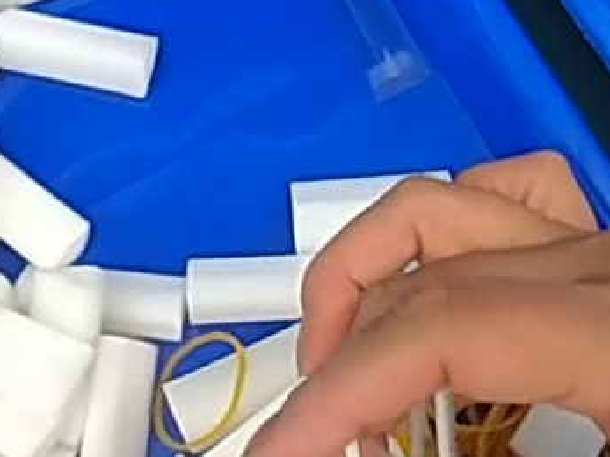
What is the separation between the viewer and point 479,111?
326mm

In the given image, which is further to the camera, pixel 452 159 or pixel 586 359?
pixel 452 159

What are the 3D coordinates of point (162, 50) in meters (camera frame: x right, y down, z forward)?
(-0.043, -0.054, 0.343)

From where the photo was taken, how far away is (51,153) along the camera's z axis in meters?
0.332

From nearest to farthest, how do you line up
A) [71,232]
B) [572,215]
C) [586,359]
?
1. [586,359]
2. [572,215]
3. [71,232]

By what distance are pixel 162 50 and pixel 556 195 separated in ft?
0.471

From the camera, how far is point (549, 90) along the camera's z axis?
0.312m

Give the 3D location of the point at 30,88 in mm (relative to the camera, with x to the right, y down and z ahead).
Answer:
(-81, -41, 335)

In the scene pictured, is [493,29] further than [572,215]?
Yes

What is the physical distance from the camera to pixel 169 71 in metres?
0.343

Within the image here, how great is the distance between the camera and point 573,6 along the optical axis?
12.54 inches

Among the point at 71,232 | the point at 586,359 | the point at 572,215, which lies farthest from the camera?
the point at 71,232

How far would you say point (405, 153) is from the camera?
331mm

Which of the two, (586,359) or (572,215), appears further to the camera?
(572,215)

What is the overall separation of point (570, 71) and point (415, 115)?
4.6 cm

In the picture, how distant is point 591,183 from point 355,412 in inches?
5.59

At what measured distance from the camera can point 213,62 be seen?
0.344 metres

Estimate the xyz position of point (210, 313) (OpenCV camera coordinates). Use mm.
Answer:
(-27, 24, 319)

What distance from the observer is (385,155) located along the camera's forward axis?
332mm

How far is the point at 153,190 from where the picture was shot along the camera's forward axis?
0.334 m

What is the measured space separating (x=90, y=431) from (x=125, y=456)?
0.040 feet
